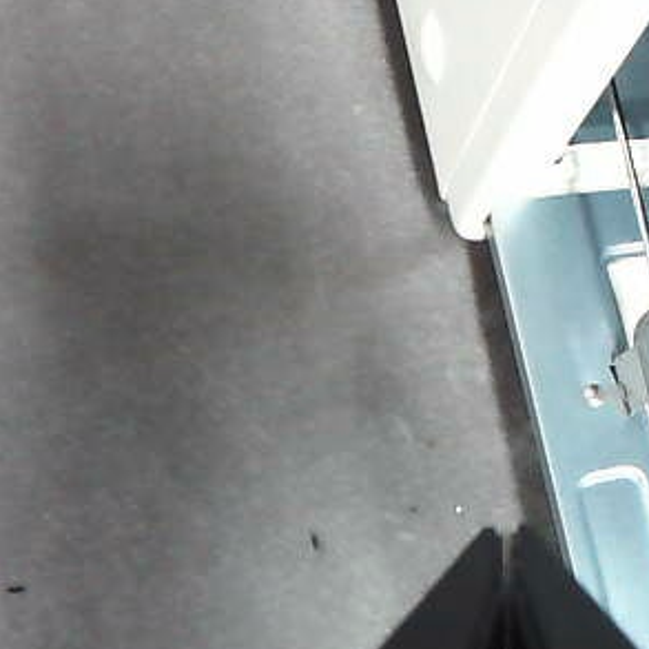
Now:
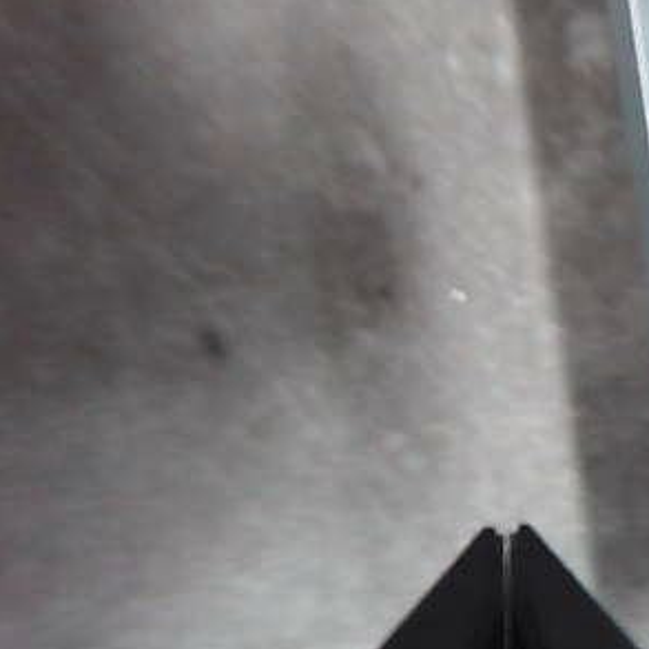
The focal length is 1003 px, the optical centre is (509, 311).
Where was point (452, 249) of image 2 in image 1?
[454, 481]
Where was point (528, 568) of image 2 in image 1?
on the gripper
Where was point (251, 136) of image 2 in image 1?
[336, 424]
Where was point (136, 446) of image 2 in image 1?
[271, 600]
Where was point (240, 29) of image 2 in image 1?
[330, 369]
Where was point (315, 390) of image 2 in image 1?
[373, 568]
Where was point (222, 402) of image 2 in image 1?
[319, 575]
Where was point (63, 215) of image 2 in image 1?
[236, 473]
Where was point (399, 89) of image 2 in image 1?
[419, 392]
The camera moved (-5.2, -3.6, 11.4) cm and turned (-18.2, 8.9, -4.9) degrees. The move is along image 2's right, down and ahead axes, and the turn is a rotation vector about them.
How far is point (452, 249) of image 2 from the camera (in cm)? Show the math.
In image 1: (454, 481)
Lens distortion: small
With the camera's turn undone = (454, 481) rotated by (18.2, -8.9, 4.9) degrees = (293, 147)
Parallax in x = 293 - 452 = -159 px
Pixels from centre = 293 - 509 = -216 px
Depth = (focal length * move right - pixels from centre * move ahead) / parallax = (1003 * (-5.2) - (-216) * 11.4) / (-159) = (-5215.6 - (-2462.4)) / (-159) = -2753.2 / (-159) = 17.3 cm
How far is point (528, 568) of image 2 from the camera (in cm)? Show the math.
In image 1: it moves with the camera, so can't triangulate
Estimated depth ~ 11.6 cm
